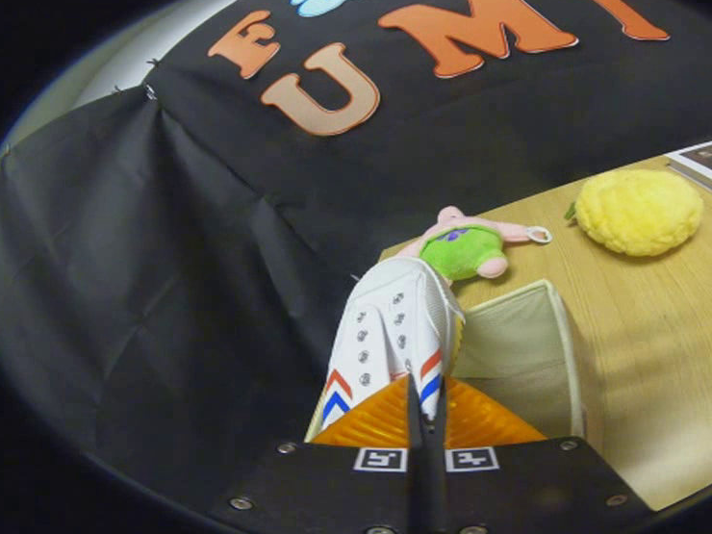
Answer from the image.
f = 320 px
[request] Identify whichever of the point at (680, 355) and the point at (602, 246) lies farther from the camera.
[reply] The point at (602, 246)
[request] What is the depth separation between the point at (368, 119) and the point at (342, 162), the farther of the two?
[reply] 10.9 cm
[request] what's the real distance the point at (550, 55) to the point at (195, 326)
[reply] 106.9 cm
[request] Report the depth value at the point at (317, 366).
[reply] 102.7 cm
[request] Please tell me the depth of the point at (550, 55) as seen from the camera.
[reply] 39.1 cm
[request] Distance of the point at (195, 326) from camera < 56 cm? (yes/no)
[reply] No
